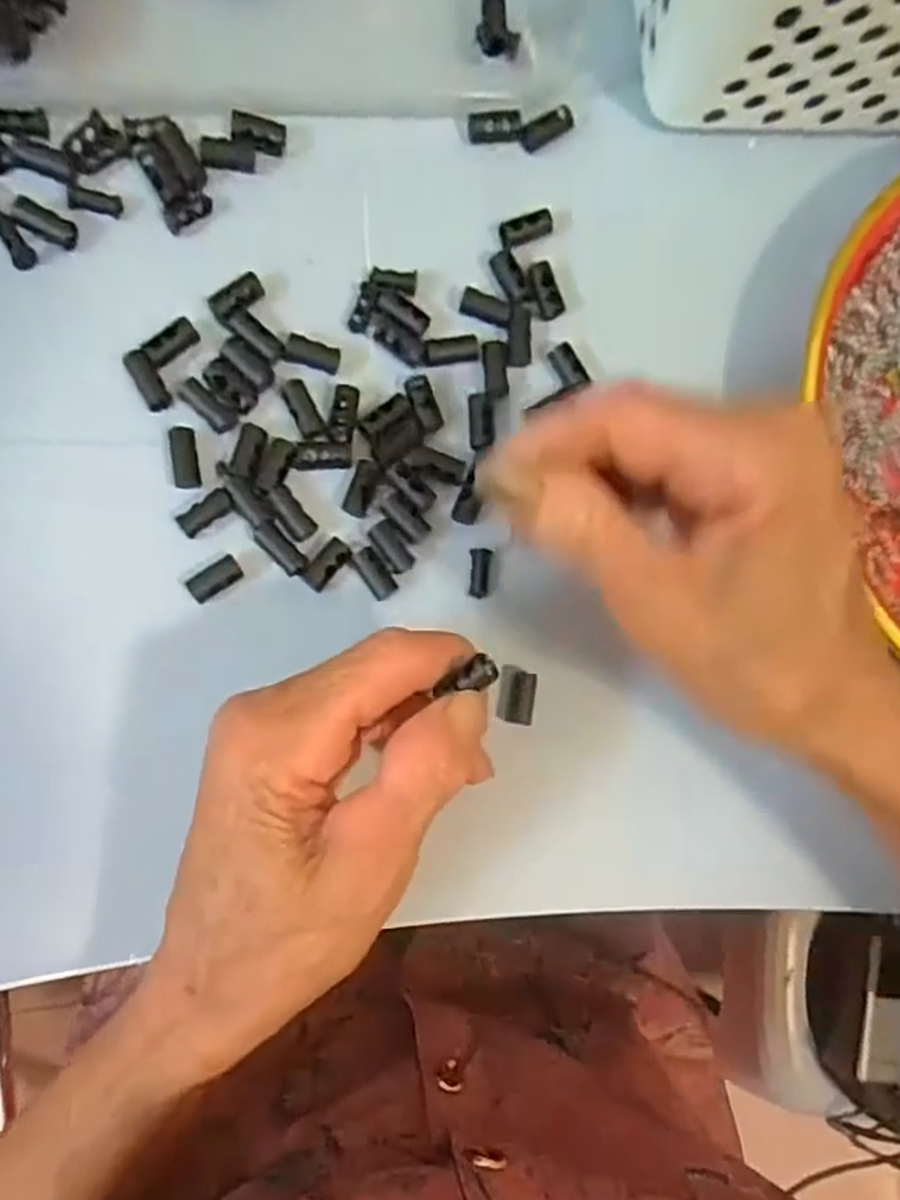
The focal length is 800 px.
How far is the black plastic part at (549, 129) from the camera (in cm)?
28.5
